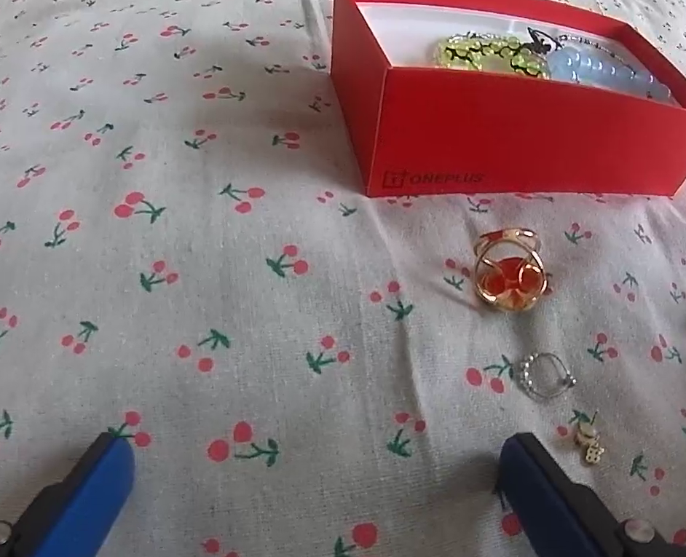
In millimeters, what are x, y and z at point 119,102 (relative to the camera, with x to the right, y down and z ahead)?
(-104, -86, 183)

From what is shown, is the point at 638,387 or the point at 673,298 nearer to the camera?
the point at 638,387

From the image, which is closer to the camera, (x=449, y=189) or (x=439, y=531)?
(x=439, y=531)

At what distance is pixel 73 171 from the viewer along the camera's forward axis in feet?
0.505

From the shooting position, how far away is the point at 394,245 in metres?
0.151

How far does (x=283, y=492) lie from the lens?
0.101 metres

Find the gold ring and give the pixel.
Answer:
[507, 274]

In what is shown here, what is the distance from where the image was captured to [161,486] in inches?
3.86

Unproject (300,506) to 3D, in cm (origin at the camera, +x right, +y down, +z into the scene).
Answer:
(-1.0, 5.5, 9.9)

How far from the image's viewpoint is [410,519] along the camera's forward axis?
0.324ft

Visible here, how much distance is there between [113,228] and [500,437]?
139 millimetres

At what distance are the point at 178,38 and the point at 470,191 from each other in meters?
0.182

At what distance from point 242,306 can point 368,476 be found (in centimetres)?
6.0

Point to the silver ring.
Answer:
(543, 376)

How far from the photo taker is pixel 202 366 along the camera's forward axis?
0.383 ft

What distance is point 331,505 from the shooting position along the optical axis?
3.93 inches

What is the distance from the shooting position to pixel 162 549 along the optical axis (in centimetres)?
8.9

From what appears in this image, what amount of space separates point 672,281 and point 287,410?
6.50 inches

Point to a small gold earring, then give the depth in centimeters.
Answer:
[588,441], 11.4 centimeters
